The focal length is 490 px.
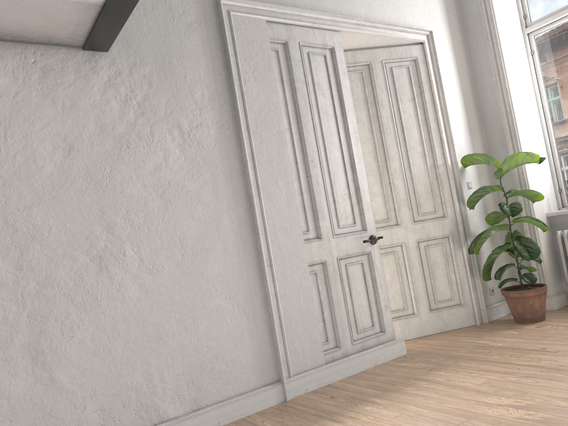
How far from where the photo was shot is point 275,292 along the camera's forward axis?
352cm

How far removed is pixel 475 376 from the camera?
324 cm

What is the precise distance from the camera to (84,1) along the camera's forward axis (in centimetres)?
251

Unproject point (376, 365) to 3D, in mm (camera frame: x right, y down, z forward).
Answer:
(738, 1180, 3907)

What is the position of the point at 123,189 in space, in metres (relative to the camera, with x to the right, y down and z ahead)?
(-0.99, -0.17, 3.03)

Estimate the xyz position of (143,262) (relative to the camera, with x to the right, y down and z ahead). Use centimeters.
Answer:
(-87, 28, 303)

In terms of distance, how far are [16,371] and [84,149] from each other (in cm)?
128

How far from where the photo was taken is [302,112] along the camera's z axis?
3.92 metres

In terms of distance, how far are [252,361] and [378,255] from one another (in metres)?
1.45

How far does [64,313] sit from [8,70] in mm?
1401

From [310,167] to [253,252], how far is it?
88 centimetres

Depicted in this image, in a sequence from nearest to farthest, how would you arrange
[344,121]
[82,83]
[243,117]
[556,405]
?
[556,405]
[82,83]
[243,117]
[344,121]

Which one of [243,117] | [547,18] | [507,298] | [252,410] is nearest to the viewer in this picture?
[252,410]

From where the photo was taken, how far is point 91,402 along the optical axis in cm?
276

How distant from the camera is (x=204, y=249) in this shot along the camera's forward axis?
3.27 meters

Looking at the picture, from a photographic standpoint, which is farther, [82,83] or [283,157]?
[283,157]

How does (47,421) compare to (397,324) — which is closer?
(47,421)

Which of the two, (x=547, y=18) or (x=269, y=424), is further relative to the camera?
(x=547, y=18)

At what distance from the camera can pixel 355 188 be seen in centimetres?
414

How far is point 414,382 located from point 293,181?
1.69 m

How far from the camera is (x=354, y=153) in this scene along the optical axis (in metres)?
4.17

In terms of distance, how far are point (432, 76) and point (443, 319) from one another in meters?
2.37

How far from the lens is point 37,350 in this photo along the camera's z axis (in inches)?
104
